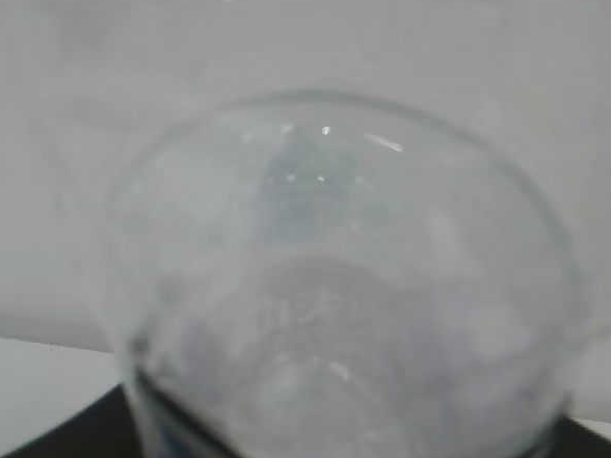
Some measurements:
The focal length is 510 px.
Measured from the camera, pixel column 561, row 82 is 19.8 centimetres away.
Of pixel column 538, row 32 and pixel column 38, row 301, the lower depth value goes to pixel column 538, row 32.
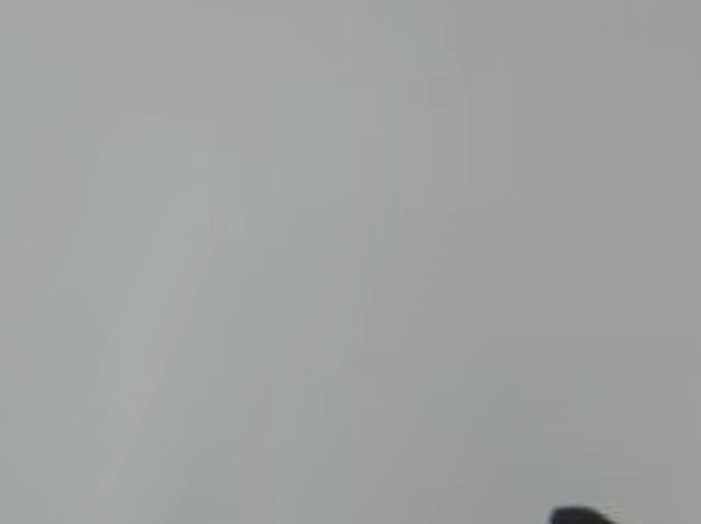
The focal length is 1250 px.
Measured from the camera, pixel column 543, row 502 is 35.9 centimetres away.
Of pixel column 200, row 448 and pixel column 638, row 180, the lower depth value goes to pixel column 200, row 448.
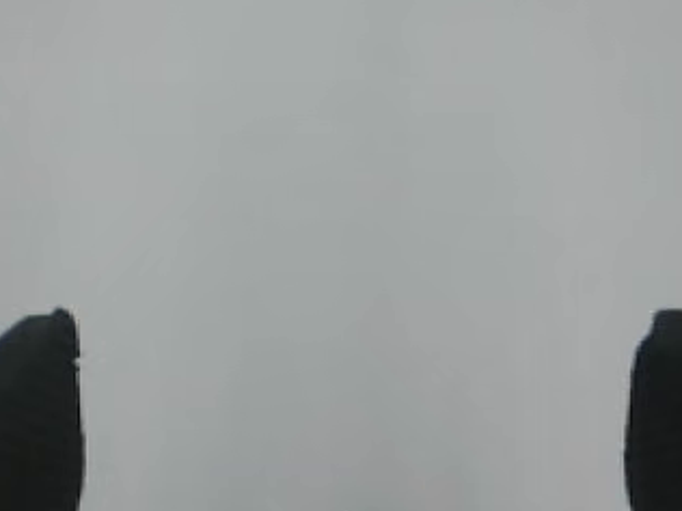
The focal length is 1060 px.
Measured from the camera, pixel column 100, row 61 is 42.7 centimetres away.
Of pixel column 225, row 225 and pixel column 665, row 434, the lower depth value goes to pixel column 665, row 434.
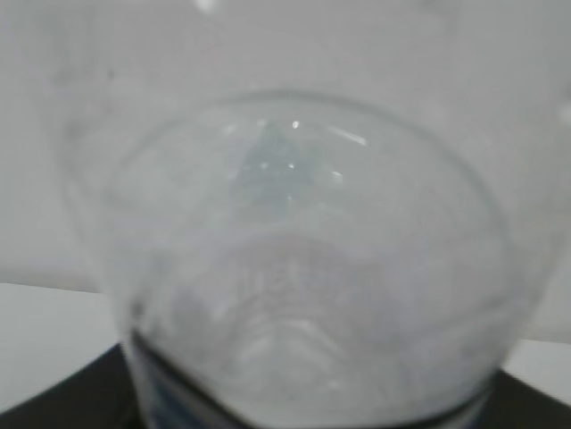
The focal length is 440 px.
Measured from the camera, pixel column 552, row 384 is 33.3 centimetres away.
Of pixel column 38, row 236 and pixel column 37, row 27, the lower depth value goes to pixel column 37, row 27.
